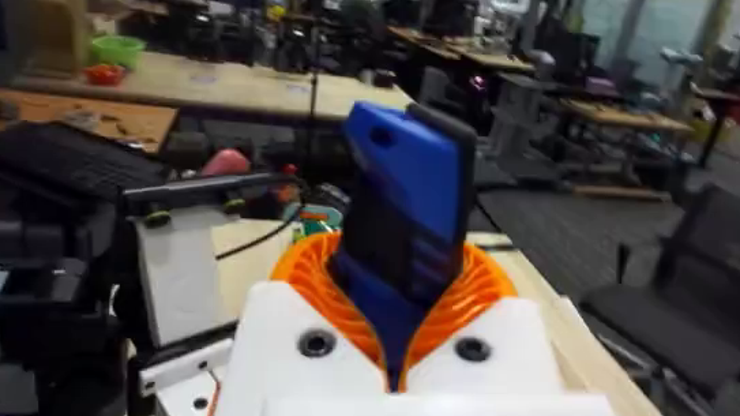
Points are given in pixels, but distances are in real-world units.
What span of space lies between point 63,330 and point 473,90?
4.48 metres

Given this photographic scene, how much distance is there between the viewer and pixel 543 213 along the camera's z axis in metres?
3.52

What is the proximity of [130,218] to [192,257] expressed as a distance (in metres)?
0.06

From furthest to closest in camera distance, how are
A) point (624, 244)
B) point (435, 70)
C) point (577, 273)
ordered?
point (435, 70)
point (577, 273)
point (624, 244)

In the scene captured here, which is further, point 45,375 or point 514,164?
point 514,164

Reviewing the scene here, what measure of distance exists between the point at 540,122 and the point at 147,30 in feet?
10.66

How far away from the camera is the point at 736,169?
14.890ft

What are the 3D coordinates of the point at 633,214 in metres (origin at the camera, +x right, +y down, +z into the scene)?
(2.063, 0.054, 3.857)

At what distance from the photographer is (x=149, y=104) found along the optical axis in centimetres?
187.6

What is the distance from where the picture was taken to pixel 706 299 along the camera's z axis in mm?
1843

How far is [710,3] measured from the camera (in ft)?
14.41

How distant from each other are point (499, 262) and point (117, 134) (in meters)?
1.20

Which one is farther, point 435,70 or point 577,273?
point 435,70

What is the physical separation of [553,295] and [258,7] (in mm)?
3485

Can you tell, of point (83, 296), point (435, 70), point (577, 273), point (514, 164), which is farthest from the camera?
point (435, 70)

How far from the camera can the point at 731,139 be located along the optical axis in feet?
14.96

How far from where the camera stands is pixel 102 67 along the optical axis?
2.01m

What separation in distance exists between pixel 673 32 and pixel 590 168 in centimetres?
164.0

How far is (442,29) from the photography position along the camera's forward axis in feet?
17.91

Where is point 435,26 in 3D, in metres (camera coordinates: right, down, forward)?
(0.724, -2.009, 5.488)

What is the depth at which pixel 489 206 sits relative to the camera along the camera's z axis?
3434mm

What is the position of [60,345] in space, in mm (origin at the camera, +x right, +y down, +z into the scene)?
(-250, 111, 408)

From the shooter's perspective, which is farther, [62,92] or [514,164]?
[514,164]
